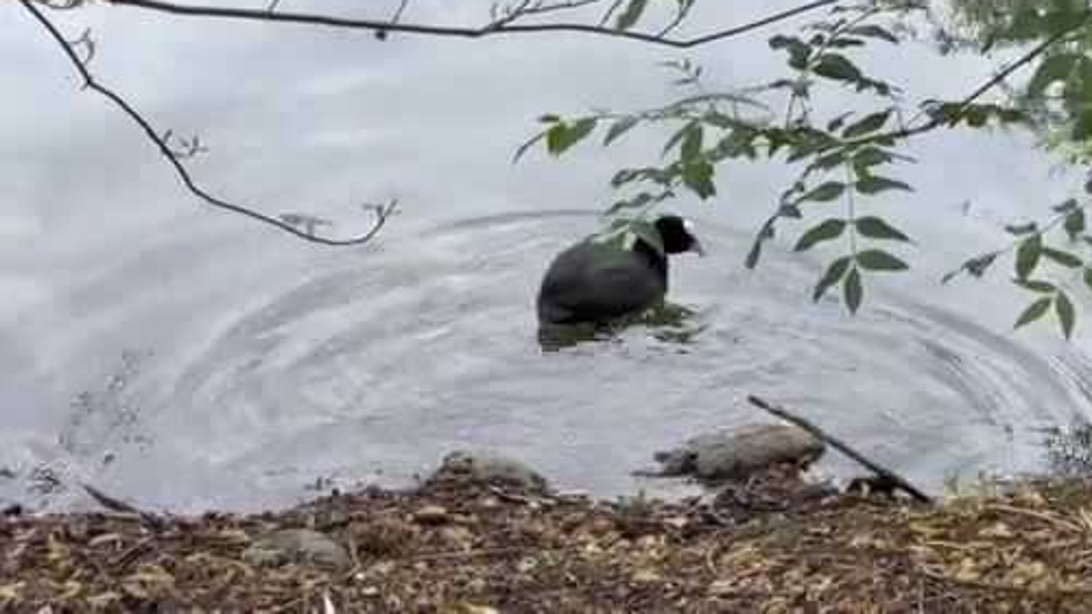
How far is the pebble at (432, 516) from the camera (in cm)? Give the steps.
Edges: (411, 515), (449, 515)
Real size: about 8.4 cm
Size in pixels = 449 - 411 = 38 px
Focal length: about 2240 px
Distance = focal length * real size / size in pixels = 2240 * 8.4 / 38 = 495.2 cm
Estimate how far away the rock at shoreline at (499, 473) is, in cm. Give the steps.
Edges: (438, 468), (548, 483)
Real size: about 28.0 cm
Size in pixels = sqrt((548 - 438)^2 + (483 - 468)^2) = 111 px
Distance = focal length * real size / size in pixels = 2240 * 28.0 / 111 = 565.0 cm
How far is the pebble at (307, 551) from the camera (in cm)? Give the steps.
Edges: (246, 551), (354, 563)
Real size: about 21.9 cm
Size in pixels = sqrt((354 - 246)^2 + (563 - 551)^2) = 109 px
Distance = focal length * real size / size in pixels = 2240 * 21.9 / 109 = 450.1 cm
